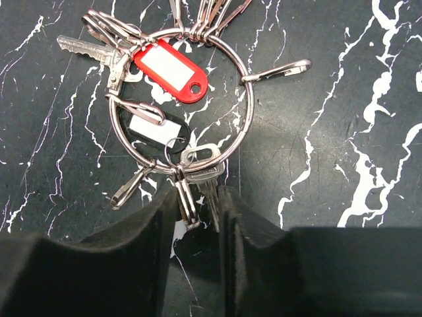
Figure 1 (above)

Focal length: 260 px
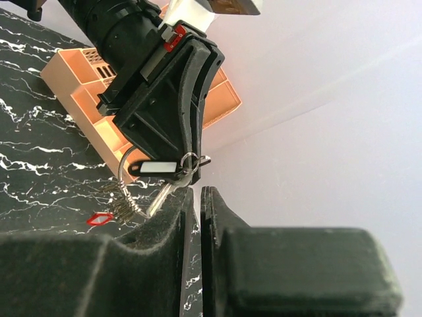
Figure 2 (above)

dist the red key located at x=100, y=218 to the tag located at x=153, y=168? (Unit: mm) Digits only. 406
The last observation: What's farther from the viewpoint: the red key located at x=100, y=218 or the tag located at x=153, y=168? red key
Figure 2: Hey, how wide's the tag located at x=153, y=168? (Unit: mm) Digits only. 14
